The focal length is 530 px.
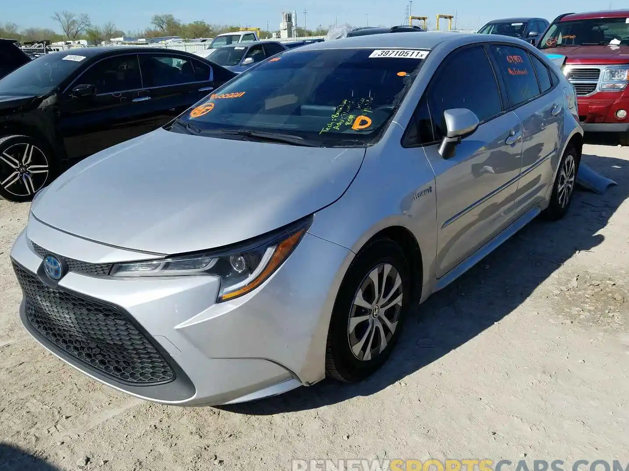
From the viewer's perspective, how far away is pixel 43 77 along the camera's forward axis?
246 inches

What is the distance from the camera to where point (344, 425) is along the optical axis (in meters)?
2.45

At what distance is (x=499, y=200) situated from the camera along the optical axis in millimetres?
3597

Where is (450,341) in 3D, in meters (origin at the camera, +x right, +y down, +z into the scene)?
(0.78, 0.61, 3.09)

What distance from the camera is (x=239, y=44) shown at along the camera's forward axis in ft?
46.2

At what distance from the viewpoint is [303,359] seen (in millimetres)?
2262

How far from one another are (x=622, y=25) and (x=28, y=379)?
936 centimetres

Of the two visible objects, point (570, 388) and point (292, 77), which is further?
point (292, 77)

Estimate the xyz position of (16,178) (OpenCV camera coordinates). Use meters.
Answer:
(-3.24, -0.62, 5.74)

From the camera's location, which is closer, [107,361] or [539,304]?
[107,361]

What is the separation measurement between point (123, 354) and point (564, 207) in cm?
414

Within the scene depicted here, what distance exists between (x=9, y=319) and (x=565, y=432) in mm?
3233

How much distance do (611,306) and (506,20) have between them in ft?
44.8

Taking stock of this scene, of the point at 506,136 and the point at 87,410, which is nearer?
the point at 87,410

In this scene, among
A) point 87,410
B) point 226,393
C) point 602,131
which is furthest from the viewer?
point 602,131

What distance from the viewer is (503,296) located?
11.8 ft

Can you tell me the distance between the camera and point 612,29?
852 cm

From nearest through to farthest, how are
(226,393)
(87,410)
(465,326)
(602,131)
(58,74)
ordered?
(226,393) < (87,410) < (465,326) < (58,74) < (602,131)

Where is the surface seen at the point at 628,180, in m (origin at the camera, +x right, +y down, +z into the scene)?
(3.57, -0.63, 6.17)

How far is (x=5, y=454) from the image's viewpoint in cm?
230

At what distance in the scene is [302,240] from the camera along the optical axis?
2.18m

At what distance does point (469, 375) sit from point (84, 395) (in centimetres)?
197

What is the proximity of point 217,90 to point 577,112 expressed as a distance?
11.2ft
